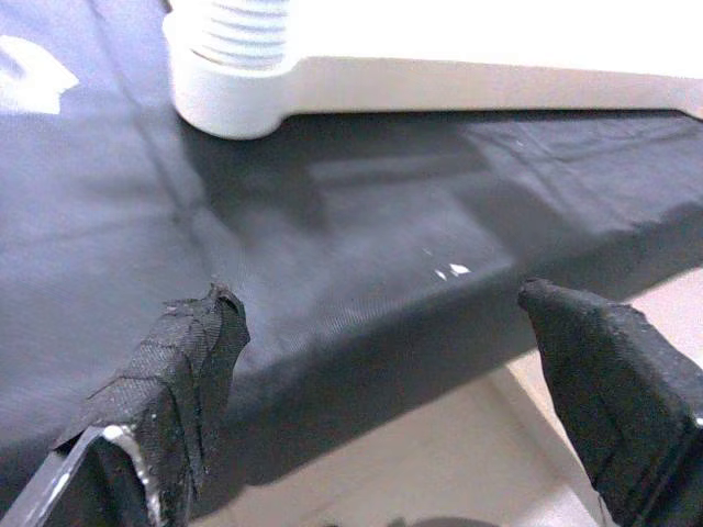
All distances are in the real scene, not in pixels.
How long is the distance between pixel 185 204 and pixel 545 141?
0.25 m

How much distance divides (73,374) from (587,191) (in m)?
0.29

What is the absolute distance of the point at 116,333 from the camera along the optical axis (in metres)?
0.14

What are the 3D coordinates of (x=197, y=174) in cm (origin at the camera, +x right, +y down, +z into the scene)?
(-7.1, -3.9, 19.5)

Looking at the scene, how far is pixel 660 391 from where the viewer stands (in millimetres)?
65

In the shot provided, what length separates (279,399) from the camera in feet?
0.52

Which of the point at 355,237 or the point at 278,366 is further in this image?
the point at 355,237

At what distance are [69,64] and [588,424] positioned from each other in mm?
257

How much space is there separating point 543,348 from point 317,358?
0.09 m

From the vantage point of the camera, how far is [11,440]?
0.374 ft

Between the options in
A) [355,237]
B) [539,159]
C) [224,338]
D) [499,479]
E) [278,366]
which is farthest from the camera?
[499,479]

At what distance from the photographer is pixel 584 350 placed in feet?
0.27

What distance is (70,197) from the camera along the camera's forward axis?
0.17 meters

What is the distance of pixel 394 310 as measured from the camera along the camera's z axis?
0.18m

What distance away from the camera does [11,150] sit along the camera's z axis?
17.2 centimetres

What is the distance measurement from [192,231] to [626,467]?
0.16 m

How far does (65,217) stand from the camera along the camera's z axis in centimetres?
16.1

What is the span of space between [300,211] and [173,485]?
0.14 m

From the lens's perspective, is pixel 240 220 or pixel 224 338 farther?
pixel 240 220

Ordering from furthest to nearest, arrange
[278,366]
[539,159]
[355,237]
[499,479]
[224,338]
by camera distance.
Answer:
[499,479] → [539,159] → [355,237] → [278,366] → [224,338]

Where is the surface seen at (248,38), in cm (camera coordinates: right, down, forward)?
(-4.6, -9.5, 18.7)

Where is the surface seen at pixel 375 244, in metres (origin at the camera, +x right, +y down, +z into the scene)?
(0.008, -0.009, 0.203)
